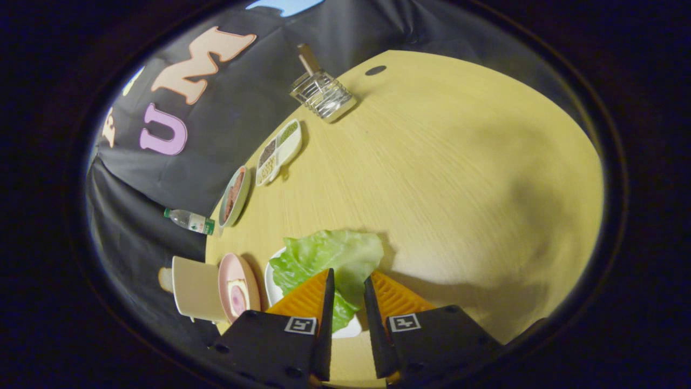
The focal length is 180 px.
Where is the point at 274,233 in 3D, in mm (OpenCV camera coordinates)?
(-128, 61, 278)

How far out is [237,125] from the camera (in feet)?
1.79

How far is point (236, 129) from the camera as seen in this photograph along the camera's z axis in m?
0.56

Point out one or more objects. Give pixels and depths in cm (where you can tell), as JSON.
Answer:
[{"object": "divided dish", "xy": [278, 151], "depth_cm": 36.9}, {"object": "pink plate", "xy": [232, 268], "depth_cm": 31.8}, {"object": "wooden table", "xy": [459, 178], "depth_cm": 14.3}, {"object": "cream mug", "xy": [197, 294]}, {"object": "bottle", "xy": [190, 220]}, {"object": "white plate", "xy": [273, 294], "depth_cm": 21.0}]

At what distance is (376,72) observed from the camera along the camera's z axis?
326 millimetres

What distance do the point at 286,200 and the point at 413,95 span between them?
0.963 ft

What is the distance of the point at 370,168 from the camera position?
212 mm

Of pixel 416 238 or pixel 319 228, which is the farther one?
pixel 319 228

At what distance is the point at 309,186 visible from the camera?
27.1 centimetres

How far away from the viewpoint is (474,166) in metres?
0.14

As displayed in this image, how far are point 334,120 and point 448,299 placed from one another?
361 mm

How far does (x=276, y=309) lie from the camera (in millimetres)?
79

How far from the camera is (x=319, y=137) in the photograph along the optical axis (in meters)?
0.32

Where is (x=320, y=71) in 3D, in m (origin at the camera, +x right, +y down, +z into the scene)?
(-0.053, -0.276, 0.239)

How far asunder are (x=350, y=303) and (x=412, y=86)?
361 mm

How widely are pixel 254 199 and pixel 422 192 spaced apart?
0.39 m

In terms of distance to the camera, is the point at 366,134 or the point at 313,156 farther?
the point at 313,156

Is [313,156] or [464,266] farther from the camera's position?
[313,156]
